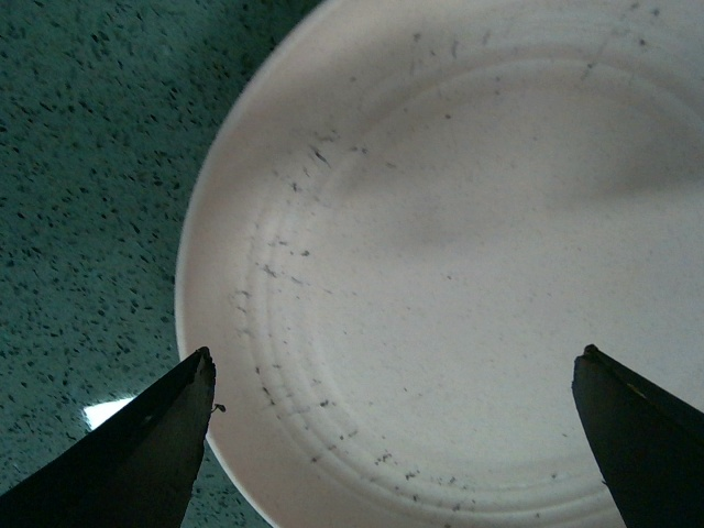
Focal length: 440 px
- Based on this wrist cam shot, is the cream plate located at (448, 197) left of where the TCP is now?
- no
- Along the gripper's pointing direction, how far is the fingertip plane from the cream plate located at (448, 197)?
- About 2.3 inches.
